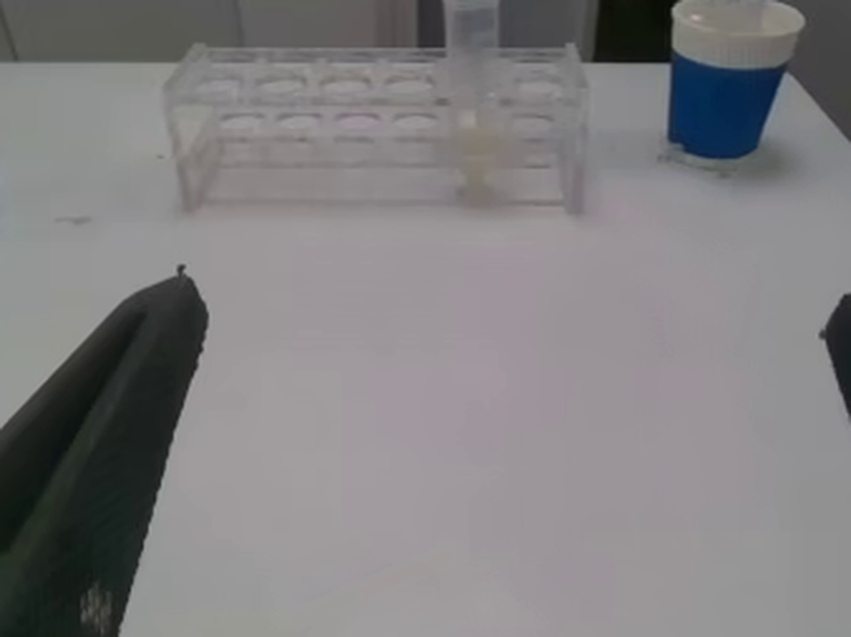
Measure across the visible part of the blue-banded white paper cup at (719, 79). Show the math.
True span ~ 6.4 cm
Endpoints: (670, 77), (778, 82)
Span in the image = sqrt((778 - 670)**2 + (82 - 77)**2) = 108 px
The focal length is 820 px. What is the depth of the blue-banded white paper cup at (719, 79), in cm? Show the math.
Distance from the camera = focal length * true span / span in the image = 820 * 6.4 / 108 = 48.6 cm
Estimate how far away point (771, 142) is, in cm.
55.6
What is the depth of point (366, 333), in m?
0.40
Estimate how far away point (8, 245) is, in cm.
46.3
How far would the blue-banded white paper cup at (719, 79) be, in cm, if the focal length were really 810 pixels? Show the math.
Distance from the camera = focal length * true span / span in the image = 810 * 6.4 / 108 = 48.0 cm
